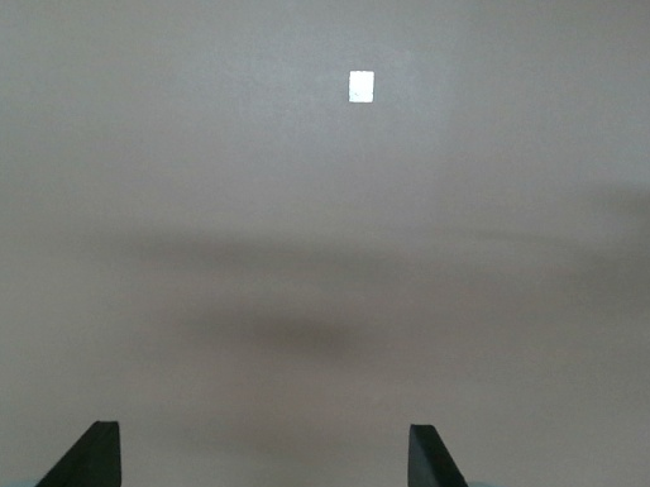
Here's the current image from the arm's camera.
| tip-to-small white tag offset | 7.6cm to the right, then 20.2cm up, then 35.5cm forward |
